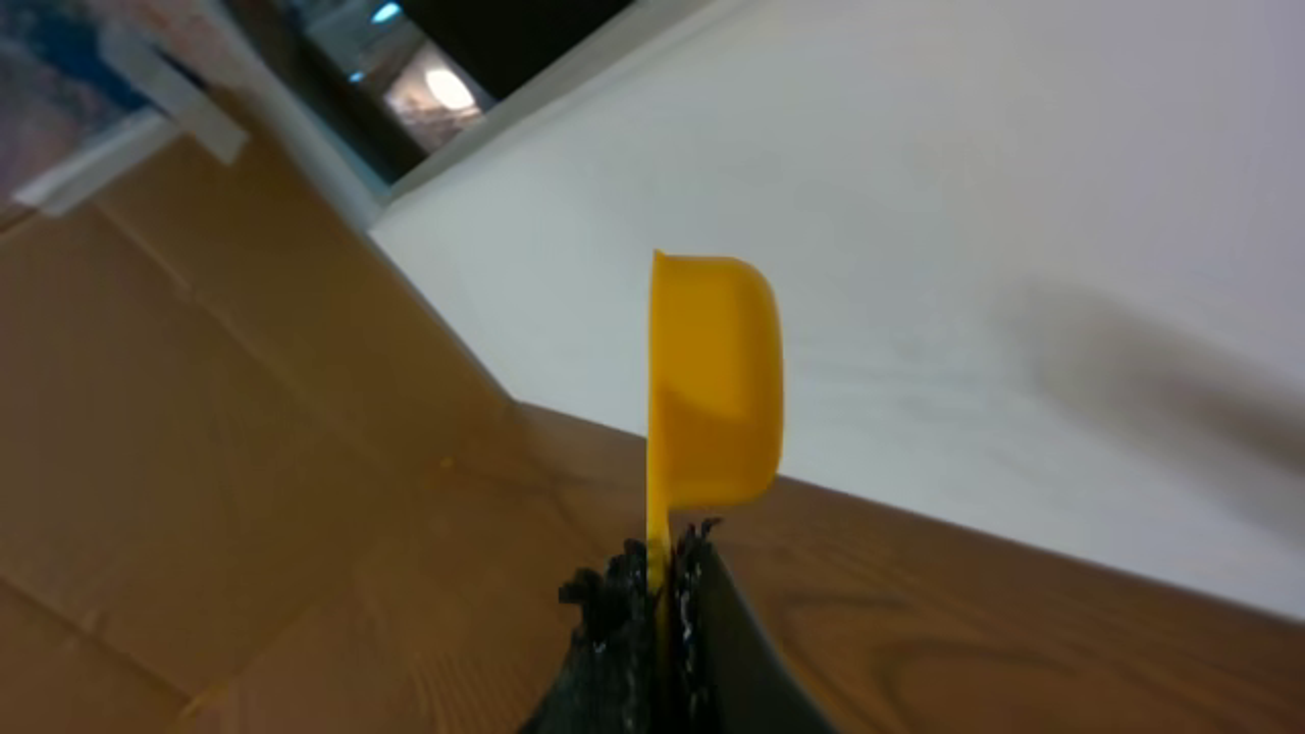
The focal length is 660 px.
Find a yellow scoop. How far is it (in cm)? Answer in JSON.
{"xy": [700, 455], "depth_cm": 9.7}
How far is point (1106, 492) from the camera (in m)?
0.330
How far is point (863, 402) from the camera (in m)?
0.417
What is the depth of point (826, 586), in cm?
47.0
